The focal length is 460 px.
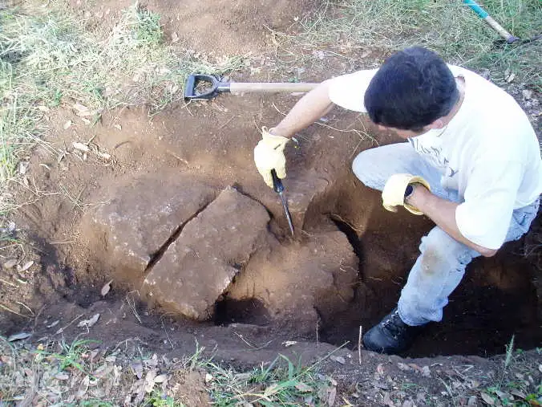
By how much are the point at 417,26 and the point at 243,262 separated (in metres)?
2.59

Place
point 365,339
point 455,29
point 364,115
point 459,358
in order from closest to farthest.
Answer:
point 459,358 < point 365,339 < point 364,115 < point 455,29

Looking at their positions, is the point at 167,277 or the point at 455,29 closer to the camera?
the point at 167,277

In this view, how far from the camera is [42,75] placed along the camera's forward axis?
3.46 meters

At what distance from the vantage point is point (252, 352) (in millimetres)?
2266

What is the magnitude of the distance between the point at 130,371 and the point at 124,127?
67.6 inches

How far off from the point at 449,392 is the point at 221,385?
102 centimetres

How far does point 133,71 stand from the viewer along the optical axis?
3.48m

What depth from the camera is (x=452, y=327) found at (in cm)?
294

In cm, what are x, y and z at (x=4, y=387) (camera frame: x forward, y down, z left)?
(203, 80, 117)

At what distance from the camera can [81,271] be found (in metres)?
2.75

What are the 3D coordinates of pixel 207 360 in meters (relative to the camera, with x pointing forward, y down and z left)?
(2.11, 0.71, 0.29)

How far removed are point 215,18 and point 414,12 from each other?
1712mm

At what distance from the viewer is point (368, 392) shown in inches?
81.5

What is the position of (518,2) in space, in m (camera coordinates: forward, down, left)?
(4.01, -1.73, -2.14)

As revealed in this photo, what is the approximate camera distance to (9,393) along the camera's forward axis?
6.61 ft

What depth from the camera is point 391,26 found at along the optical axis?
3891 millimetres

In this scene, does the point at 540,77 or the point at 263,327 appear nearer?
the point at 263,327

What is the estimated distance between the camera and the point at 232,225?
276 cm

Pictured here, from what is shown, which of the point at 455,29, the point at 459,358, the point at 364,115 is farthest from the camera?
the point at 455,29

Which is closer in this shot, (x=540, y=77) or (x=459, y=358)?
(x=459, y=358)

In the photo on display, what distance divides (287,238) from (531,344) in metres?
1.54

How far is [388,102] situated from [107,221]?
6.01 ft
